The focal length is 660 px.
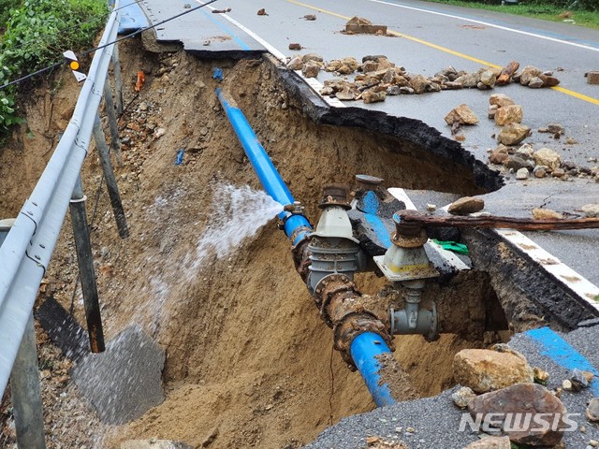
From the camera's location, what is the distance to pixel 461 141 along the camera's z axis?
194 inches

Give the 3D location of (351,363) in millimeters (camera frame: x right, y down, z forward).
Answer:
(256, 686, 3256)

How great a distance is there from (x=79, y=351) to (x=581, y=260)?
16.2 feet

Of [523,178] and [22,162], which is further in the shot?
[22,162]

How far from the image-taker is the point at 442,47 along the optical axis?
882cm

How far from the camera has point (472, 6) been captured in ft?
50.2

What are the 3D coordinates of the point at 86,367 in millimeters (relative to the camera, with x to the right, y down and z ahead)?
(-1981, 1328, 6137)

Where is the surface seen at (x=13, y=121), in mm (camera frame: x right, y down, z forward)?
(-3768, -1363, 8695)

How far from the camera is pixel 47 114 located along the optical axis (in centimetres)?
880

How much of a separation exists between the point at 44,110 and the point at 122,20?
1.80 meters

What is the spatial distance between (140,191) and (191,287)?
5.79ft

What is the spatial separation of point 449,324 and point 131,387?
3.17m

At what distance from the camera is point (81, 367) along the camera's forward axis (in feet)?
20.3

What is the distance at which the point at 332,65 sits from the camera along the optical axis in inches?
279

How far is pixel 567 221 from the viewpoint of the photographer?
11.4ft

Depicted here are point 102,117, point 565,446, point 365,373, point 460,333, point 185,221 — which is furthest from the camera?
point 102,117

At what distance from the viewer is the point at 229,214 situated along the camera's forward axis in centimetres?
684

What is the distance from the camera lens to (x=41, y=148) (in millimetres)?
8781

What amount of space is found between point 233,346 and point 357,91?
258 cm

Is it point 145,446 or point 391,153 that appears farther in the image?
point 391,153

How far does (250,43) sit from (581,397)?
22.4 feet

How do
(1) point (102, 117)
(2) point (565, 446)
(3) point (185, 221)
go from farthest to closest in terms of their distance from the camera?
1. (1) point (102, 117)
2. (3) point (185, 221)
3. (2) point (565, 446)

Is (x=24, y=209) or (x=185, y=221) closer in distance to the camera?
(x=24, y=209)
